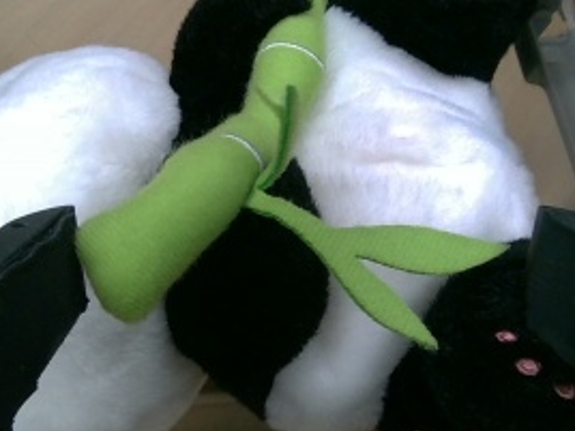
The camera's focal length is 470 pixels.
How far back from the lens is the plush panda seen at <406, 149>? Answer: about 5.4 in
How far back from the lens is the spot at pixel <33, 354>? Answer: about 2.9 in
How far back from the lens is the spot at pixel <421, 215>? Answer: about 5.2 in
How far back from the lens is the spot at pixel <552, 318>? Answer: about 3.5 in
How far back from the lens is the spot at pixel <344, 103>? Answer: about 5.8 in
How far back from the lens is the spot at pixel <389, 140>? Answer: about 5.5 in
